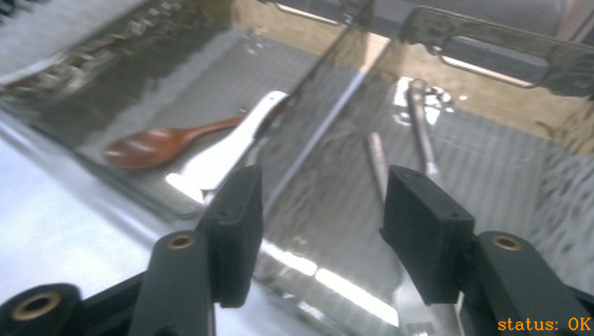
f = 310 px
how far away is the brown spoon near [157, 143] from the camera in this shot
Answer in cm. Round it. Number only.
26
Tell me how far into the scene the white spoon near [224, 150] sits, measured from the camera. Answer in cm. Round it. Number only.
26
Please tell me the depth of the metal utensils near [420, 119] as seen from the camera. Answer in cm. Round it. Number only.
28
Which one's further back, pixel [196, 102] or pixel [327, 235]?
pixel [196, 102]
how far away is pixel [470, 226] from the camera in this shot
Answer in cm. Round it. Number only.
7
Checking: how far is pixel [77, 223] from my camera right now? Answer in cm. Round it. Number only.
25
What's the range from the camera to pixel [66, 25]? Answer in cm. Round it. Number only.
36
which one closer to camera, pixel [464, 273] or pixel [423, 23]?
pixel [464, 273]
